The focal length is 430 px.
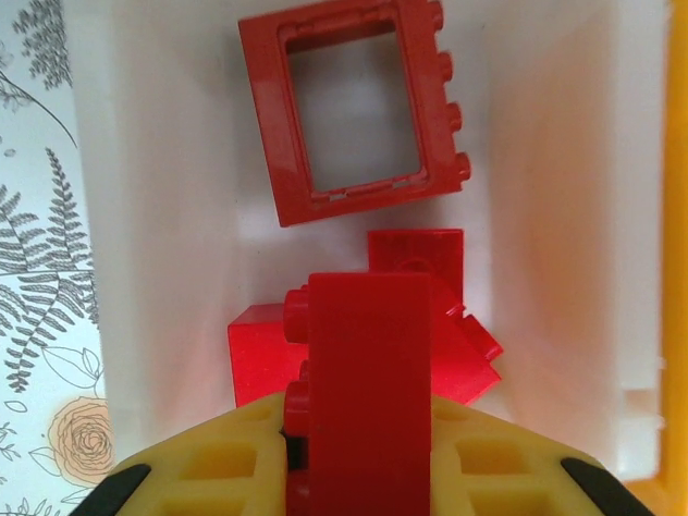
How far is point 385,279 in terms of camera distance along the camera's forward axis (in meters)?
0.064

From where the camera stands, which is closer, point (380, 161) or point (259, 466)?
point (259, 466)

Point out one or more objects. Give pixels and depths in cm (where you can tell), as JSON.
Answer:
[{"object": "white bin", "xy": [169, 216]}, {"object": "red brick", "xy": [370, 368], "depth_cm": 6.4}]

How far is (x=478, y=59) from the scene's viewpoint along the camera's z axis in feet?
0.517

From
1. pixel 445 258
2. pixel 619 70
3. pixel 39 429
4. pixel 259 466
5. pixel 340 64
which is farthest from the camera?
pixel 39 429

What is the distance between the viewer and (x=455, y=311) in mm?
118

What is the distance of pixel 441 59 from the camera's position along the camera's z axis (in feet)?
0.415

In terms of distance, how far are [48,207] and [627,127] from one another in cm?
19.4

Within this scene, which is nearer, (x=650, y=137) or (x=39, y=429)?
(x=650, y=137)

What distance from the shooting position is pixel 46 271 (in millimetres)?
170

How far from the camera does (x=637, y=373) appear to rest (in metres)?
0.090

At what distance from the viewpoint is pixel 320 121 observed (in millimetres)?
158

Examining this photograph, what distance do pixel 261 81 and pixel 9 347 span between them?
0.152m

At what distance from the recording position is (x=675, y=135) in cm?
8.6

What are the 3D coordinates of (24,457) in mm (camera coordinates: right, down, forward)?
(-135, 85, 178)

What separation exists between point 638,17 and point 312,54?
10.5 cm

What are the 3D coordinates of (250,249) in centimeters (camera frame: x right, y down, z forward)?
(-3.6, -0.3, 16.6)

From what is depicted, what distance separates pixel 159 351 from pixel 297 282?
7.1cm
